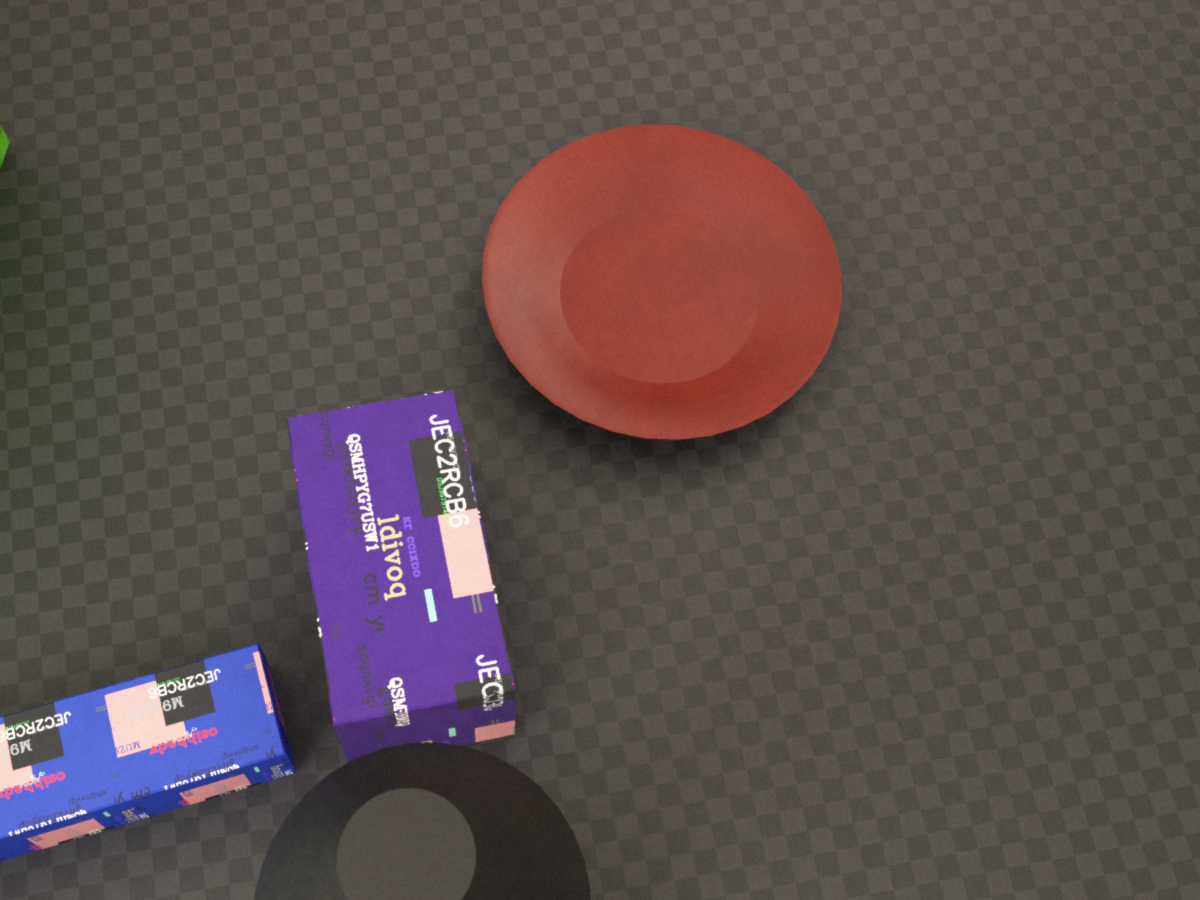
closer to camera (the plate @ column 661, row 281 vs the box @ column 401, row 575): The box.
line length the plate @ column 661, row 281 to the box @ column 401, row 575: 21.6 cm.
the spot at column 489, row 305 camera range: 73.0 cm.
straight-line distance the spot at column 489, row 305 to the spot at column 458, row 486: 12.0 cm.
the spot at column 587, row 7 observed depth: 82.9 cm.
